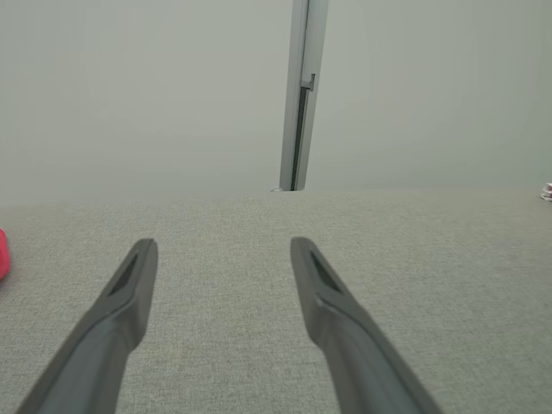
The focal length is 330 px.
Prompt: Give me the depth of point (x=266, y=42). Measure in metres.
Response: 0.696

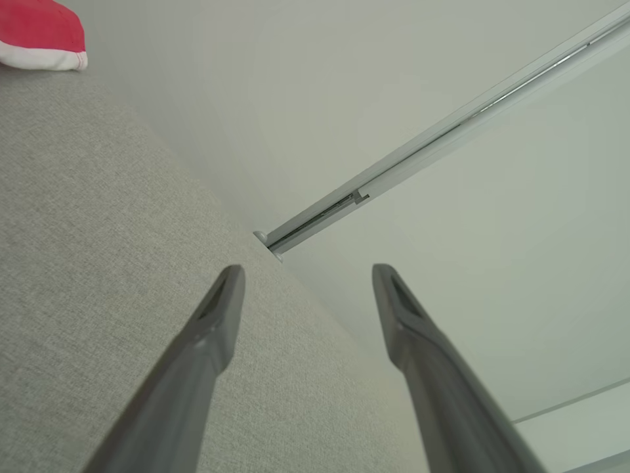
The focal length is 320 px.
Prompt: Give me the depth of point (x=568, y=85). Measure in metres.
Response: 0.626

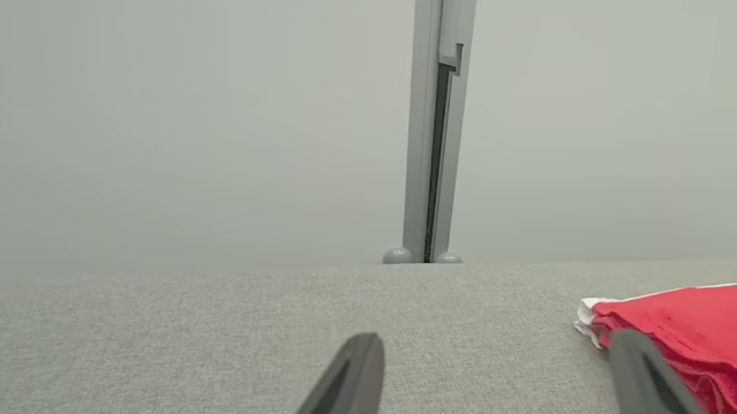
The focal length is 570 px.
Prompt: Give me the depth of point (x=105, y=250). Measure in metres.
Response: 0.747

